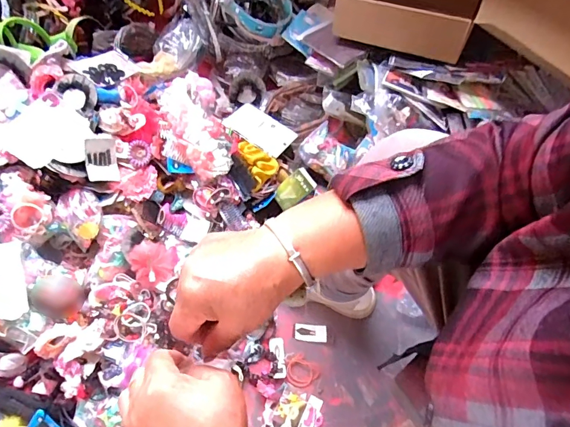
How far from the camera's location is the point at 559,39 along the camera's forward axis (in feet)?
3.407

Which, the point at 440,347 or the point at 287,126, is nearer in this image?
the point at 440,347

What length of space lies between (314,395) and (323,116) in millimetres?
594

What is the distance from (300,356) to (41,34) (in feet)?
2.877

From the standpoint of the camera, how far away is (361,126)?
97.2 centimetres

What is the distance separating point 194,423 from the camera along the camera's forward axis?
0.856 ft

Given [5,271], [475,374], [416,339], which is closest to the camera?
[475,374]

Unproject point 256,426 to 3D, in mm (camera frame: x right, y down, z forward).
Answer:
(-52, 379, 713)

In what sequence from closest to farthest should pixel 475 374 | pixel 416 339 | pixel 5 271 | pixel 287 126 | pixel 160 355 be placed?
pixel 475 374 → pixel 160 355 → pixel 5 271 → pixel 416 339 → pixel 287 126

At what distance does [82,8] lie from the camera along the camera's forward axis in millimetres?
1059

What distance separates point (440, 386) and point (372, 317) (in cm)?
54.7

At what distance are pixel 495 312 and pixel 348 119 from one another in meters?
0.733

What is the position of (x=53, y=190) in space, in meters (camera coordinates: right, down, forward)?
(-0.448, -0.043, 0.766)

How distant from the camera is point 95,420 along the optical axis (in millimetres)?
637

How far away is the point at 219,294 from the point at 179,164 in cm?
62.9

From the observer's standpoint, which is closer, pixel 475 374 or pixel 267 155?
pixel 475 374

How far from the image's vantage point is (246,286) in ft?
0.936

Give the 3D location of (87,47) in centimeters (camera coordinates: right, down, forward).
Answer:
(-52.4, -43.8, 107.0)

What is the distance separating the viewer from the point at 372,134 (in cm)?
93.7

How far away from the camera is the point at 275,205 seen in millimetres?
881

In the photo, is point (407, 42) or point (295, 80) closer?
point (407, 42)

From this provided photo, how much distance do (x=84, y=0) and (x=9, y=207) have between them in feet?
2.082

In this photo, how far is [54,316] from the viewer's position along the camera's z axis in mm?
748
